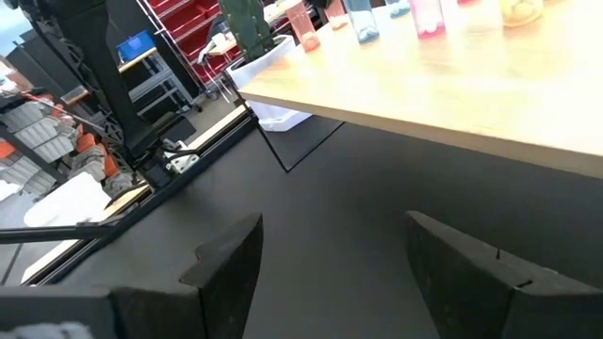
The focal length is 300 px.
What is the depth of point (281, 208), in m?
0.416
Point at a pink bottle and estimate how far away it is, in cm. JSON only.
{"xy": [424, 14], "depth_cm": 24.6}
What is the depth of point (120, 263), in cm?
50.2
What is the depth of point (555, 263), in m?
0.219
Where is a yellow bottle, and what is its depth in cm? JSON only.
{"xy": [515, 17], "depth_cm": 20.0}
